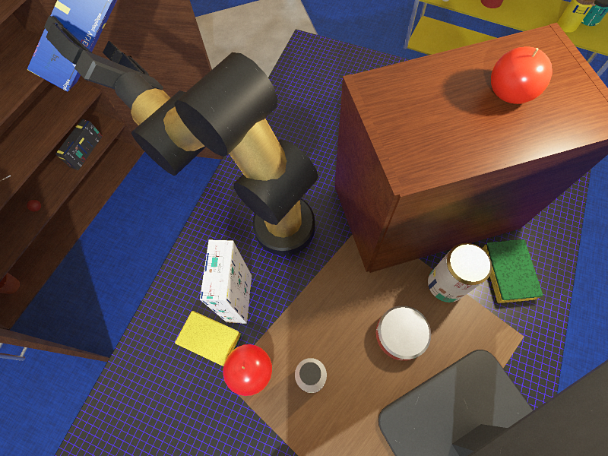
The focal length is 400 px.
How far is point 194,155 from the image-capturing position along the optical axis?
61.2cm

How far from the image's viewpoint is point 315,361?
582 millimetres

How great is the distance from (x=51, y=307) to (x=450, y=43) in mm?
2123

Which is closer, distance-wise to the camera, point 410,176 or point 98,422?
point 410,176

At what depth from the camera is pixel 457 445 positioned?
0.57 m

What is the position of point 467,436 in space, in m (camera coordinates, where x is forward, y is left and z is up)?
(0.589, -0.241, -0.307)

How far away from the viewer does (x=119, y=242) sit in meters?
1.62

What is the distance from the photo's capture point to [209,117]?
0.45 meters

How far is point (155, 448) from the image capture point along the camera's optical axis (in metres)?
0.62

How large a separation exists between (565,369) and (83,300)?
1763 mm

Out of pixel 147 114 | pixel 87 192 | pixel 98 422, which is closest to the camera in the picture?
pixel 147 114

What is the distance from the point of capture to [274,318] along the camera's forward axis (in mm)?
695

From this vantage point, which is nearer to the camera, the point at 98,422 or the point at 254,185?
the point at 254,185

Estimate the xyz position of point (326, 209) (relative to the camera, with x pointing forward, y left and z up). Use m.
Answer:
(0.775, -0.043, 0.036)

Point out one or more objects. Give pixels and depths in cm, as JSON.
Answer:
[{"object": "bottle", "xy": [311, 375], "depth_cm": 55.1}, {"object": "can", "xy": [403, 333], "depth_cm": 64.3}, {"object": "sponge", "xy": [512, 271], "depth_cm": 68.7}]

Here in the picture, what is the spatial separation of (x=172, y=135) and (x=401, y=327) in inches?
17.99

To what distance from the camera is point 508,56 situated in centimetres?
46.2

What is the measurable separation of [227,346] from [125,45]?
103.4cm
